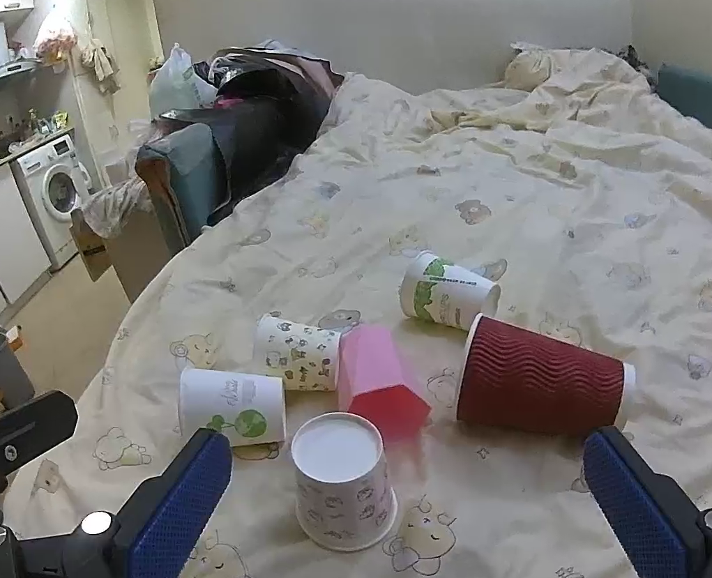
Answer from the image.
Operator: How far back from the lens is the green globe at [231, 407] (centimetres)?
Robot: 30 centimetres.
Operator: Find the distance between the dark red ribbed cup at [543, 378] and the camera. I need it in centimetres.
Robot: 27 centimetres.
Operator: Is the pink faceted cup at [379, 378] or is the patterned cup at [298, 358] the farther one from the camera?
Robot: The patterned cup.
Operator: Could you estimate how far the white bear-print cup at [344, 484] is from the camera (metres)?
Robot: 0.21 metres.
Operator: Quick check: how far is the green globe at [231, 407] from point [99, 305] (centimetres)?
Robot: 184 centimetres.
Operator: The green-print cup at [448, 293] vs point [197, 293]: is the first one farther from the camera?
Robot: No.
